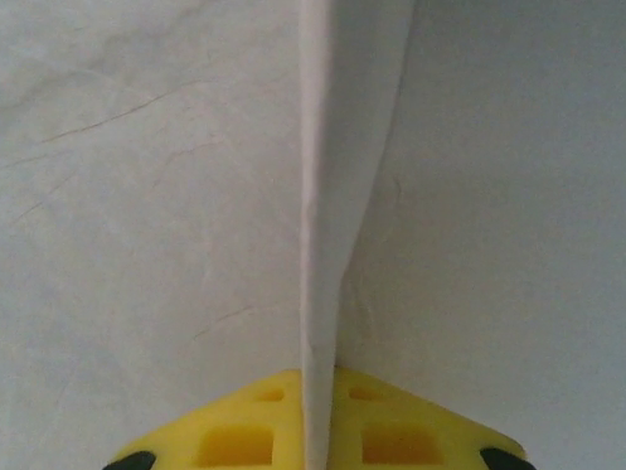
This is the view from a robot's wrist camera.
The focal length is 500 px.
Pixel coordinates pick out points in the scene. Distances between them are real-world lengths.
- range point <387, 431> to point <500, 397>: 6.7 cm.
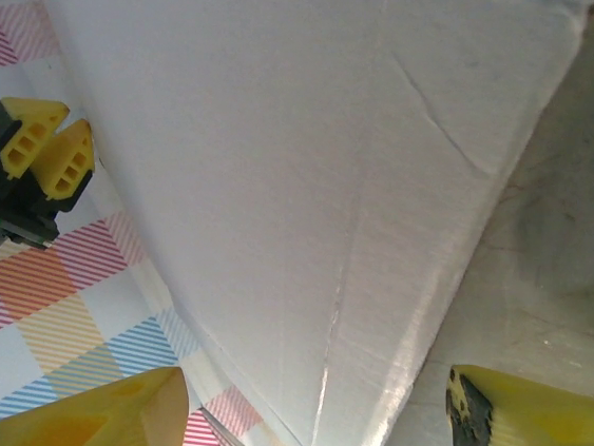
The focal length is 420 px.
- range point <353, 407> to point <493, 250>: 11.5 cm.
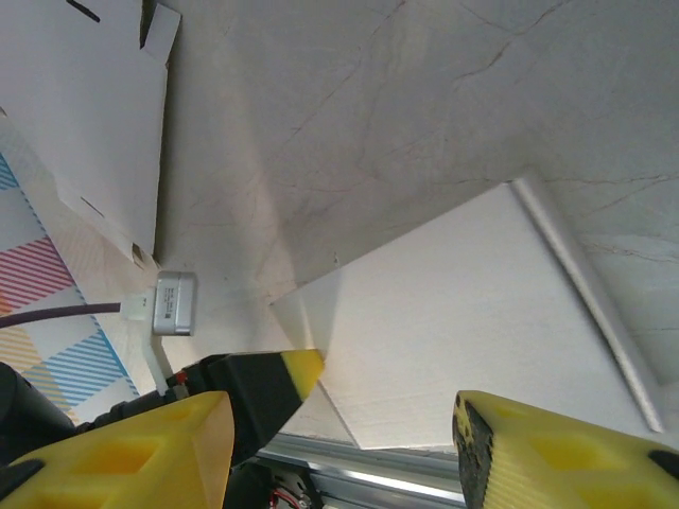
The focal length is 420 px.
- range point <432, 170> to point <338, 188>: 6.5 cm.
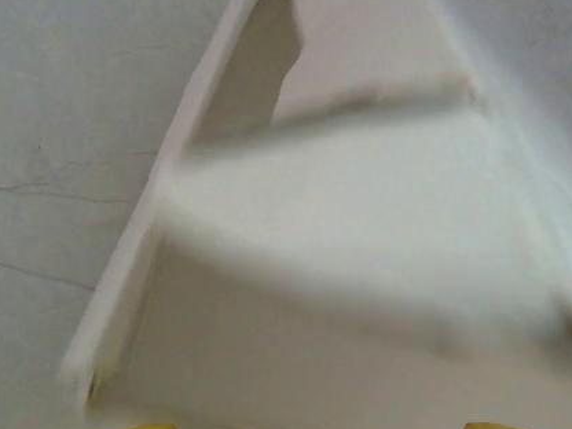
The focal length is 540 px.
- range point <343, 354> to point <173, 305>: 5.5 cm.
